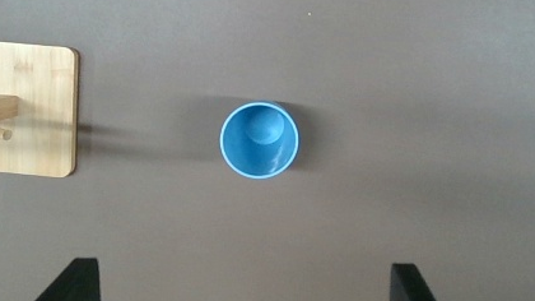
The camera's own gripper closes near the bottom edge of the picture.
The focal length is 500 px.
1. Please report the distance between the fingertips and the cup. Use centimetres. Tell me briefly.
Close to 43.6 centimetres.
